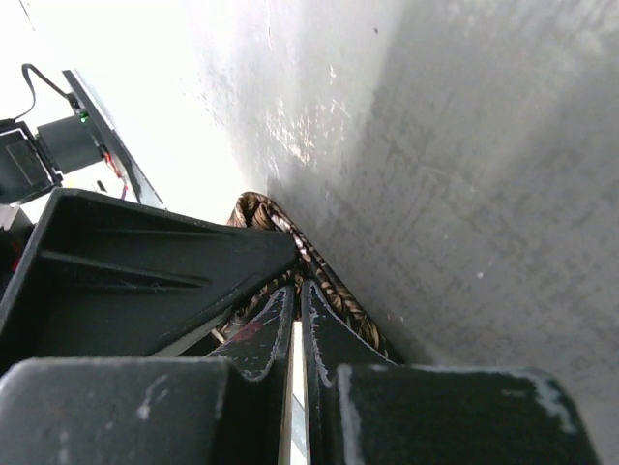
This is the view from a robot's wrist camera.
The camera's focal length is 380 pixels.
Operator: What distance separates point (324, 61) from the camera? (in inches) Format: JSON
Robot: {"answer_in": 3}
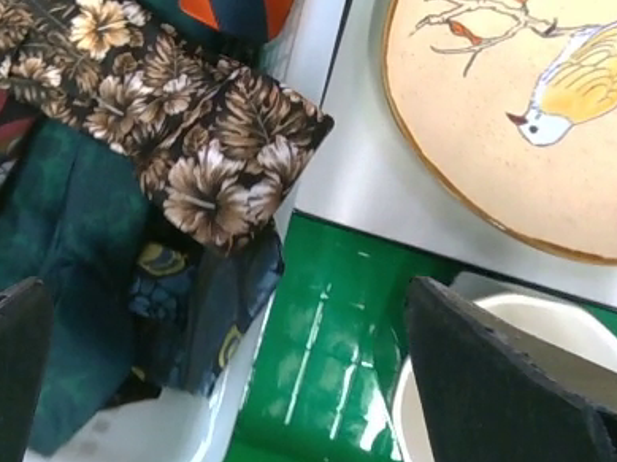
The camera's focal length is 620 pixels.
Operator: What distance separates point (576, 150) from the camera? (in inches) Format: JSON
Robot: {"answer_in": 12}
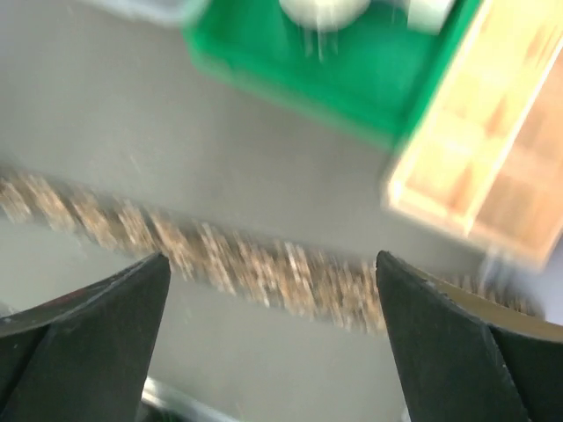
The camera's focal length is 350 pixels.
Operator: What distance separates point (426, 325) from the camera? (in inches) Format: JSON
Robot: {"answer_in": 4}
